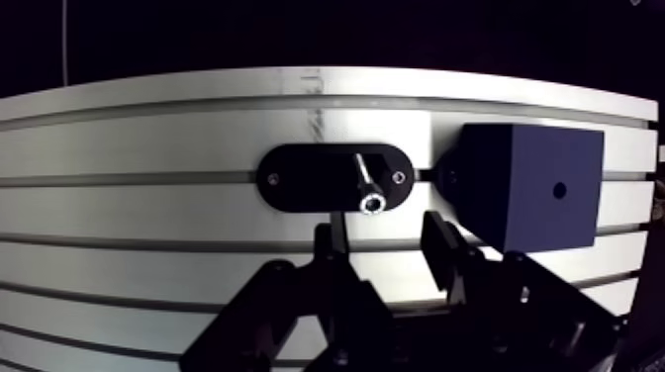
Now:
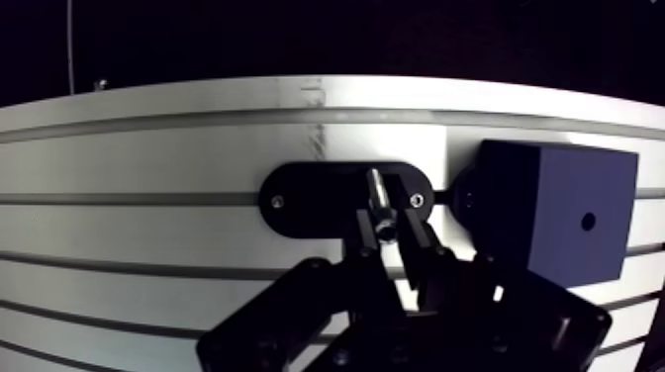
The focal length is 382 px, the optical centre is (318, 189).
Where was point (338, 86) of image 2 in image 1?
[335, 76]
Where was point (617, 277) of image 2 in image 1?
[591, 244]
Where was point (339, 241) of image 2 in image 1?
[334, 216]
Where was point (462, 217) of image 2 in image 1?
[446, 192]
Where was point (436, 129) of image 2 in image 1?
[422, 114]
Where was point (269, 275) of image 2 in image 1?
[269, 247]
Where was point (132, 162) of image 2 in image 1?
[141, 144]
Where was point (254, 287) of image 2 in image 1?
[252, 261]
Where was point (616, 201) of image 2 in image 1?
[586, 176]
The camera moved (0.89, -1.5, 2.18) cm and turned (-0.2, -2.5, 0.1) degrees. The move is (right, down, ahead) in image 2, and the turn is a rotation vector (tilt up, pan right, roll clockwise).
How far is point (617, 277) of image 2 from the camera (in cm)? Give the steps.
Match in image 1: (591, 244)
Lens distortion: too large to triangulate
Depth by eye ≈ 16.7 cm
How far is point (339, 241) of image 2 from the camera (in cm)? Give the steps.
Match in image 1: (334, 216)
Lens distortion: small
With the camera's turn undone = (334, 216) rotated by (0.2, 2.5, -0.1) degrees = (351, 215)
Disparity in y = 215 − 241 = -26 px
Pixels from centre = 215 − 189 = 26 px
Depth = (focal length × move down − pixels from centre × move ahead) / disparity = (382 × (-1.5) − 26 × 2.18) / (-26) = (-573 − 56.68) / (-26) = -629.68 / (-26) = 24.2 cm
